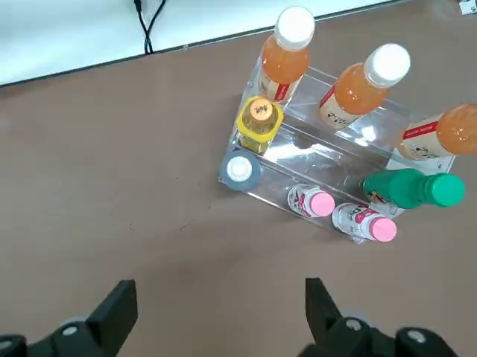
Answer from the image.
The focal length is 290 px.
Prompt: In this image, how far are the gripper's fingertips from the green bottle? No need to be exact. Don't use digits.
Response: three hundred eighty-six millimetres

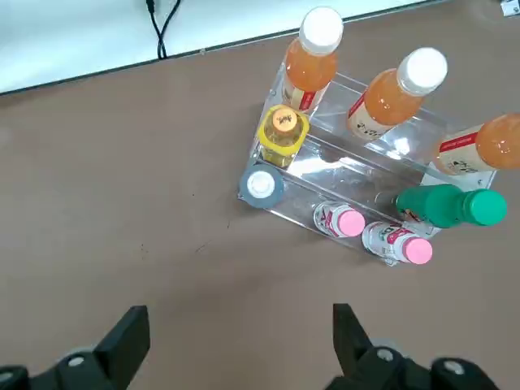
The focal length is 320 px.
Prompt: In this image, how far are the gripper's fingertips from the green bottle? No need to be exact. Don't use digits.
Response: three hundred eighty-six millimetres

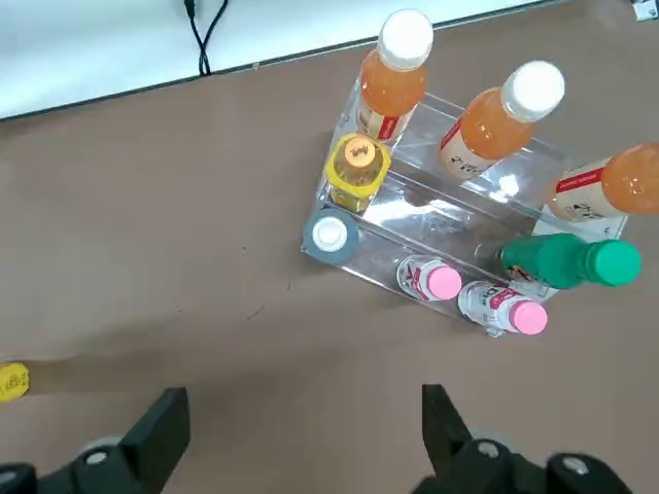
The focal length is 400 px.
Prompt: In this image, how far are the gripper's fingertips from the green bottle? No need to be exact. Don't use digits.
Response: three hundred eighty-five millimetres

